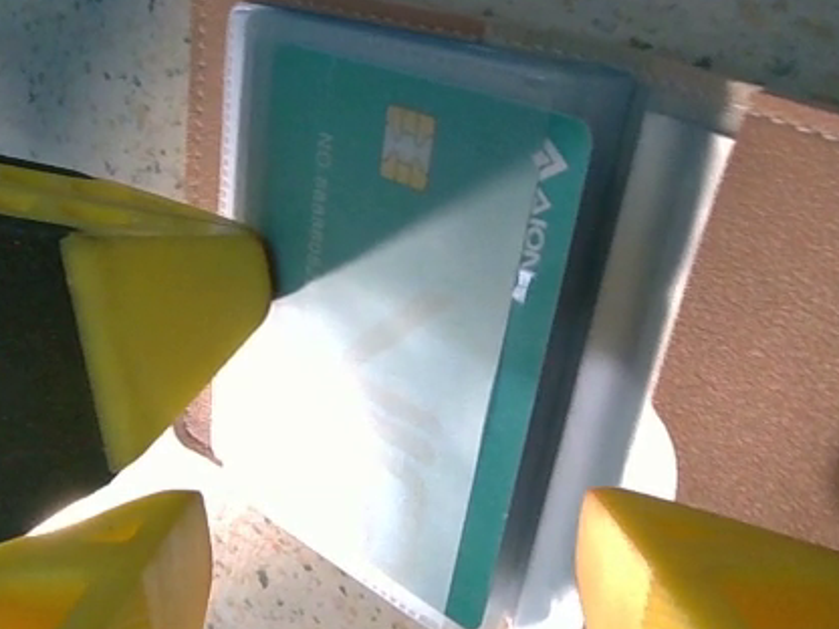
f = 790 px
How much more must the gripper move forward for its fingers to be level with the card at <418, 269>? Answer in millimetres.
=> 34 mm.
